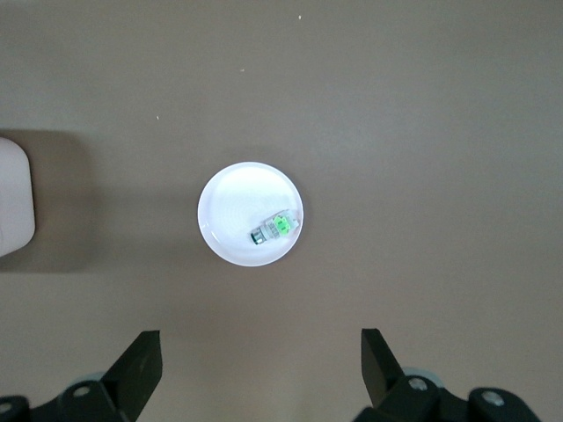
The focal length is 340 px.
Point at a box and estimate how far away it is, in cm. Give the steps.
Pixel: (13, 193)
Opposite edges: (18, 144), (18, 250)
Size in the image = 250 - 144 = 106 px
Real size ≈ 17.9 cm
Depth = focal length * real size / size in the image = 340 * 17.9 / 106 = 57.4 cm
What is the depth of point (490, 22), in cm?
56.7
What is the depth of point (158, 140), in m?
0.592
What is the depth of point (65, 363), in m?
0.650
